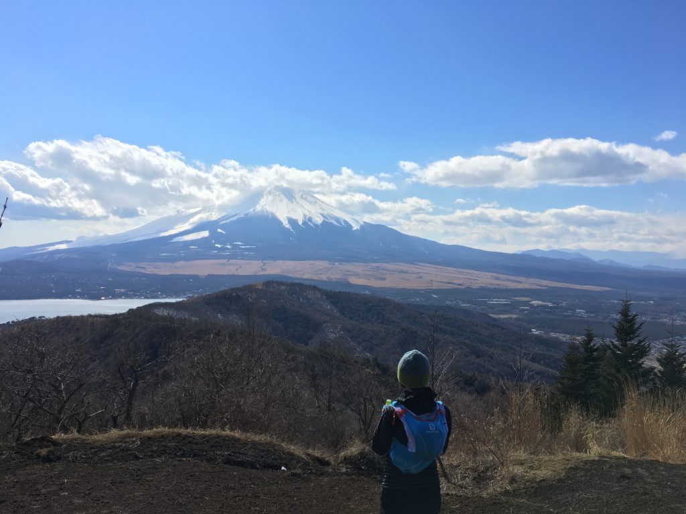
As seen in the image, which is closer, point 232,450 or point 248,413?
point 232,450

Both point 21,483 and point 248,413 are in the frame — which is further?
point 248,413

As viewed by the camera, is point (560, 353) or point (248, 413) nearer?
point (248, 413)

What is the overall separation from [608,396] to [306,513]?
1554 cm

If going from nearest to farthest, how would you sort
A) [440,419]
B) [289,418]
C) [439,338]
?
[440,419], [289,418], [439,338]

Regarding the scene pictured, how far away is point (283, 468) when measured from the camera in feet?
20.1

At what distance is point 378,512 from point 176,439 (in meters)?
3.23

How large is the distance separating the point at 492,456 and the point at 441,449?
336 centimetres

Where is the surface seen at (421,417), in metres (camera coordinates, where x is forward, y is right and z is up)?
(2.93, 0.49, -1.01)

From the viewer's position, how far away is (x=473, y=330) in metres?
69.0

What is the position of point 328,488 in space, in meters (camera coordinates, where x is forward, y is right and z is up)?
(5.62, -0.17, -2.78)

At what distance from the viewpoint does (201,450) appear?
629 cm

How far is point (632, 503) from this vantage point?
172 inches

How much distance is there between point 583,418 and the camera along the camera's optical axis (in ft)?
22.7

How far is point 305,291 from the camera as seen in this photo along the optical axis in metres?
74.8

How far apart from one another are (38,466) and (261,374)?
810 cm

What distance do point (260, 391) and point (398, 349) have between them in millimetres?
46549

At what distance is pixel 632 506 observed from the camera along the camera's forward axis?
4312 mm

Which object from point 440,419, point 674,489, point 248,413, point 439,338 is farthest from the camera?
point 439,338

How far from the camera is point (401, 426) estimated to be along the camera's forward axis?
9.60ft

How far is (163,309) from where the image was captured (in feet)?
167

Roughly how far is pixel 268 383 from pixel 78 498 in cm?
851

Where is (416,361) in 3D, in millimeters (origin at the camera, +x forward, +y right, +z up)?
(3045, 478, -678)
